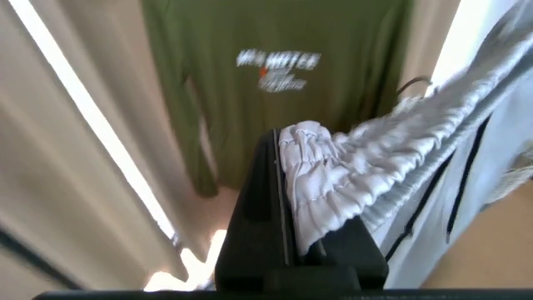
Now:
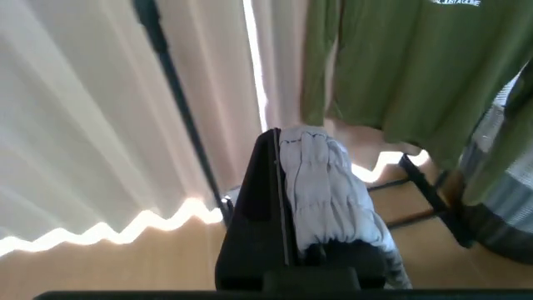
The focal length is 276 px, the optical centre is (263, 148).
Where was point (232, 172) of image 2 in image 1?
[140, 266]
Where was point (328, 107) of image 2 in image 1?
[217, 177]
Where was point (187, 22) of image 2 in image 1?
[26, 142]
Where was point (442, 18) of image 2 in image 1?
[281, 100]
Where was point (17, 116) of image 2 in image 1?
out of view
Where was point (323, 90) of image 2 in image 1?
[207, 165]
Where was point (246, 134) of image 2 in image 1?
[140, 229]
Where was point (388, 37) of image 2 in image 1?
[245, 116]
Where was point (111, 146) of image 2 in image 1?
out of view
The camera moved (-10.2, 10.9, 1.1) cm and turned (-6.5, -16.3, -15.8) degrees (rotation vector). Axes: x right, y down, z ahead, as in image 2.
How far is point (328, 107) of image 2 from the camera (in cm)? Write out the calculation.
In image 1: (217, 177)
Lens distortion: small
Corrected for the turn = (217, 177) rotated by (6.5, 16.3, 15.8) degrees = (293, 143)
Disparity in y = 143 - 107 = 36 px
Pixels from centre = 143 - 148 = -5 px
Depth = (focal length · move down - pixels from centre · move ahead) / disparity = (276 · 10.9 - (-5) · 1.1) / 36 = (3008.4 - (-5.5)) / 36 = 3013.9 / 36 = 83.7 cm
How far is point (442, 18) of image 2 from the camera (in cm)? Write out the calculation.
In image 1: (281, 100)
Lens distortion: small
Corrected for the turn = (281, 100) rotated by (6.5, 16.3, 15.8) degrees = (383, 82)
Disparity in y = 82 - 18 = 64 px
Pixels from centre = 82 - 148 = -66 px
Depth = (focal length · move down - pixels from centre · move ahead) / disparity = (276 · 10.9 - (-66) · 1.1) / 64 = (3008.4 - (-72.6)) / 64 = 3081 / 64 = 48.1 cm
